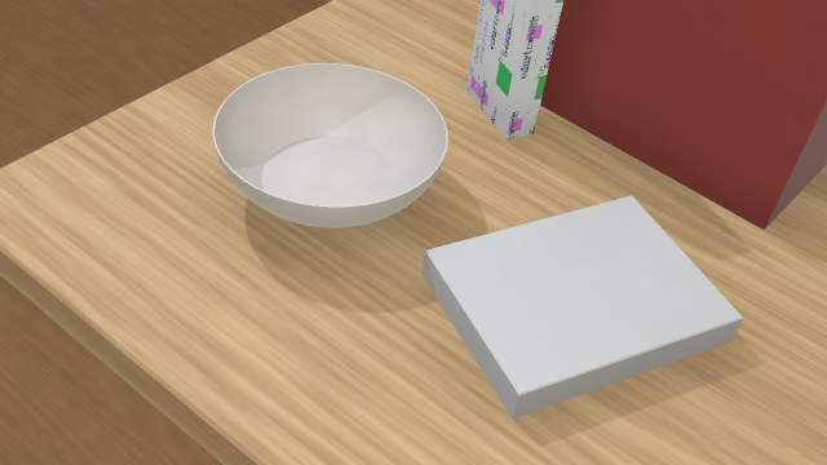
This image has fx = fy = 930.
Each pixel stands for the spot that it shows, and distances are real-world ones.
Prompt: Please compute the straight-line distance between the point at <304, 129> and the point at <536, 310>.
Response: Around 20 centimetres.

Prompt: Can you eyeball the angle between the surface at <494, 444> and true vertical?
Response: Around 90°.

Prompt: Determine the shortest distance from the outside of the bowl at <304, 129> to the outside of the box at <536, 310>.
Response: Around 3 centimetres.

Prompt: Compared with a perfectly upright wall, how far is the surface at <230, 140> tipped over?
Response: Around 33°.

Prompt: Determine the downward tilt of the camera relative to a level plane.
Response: Around 43°.

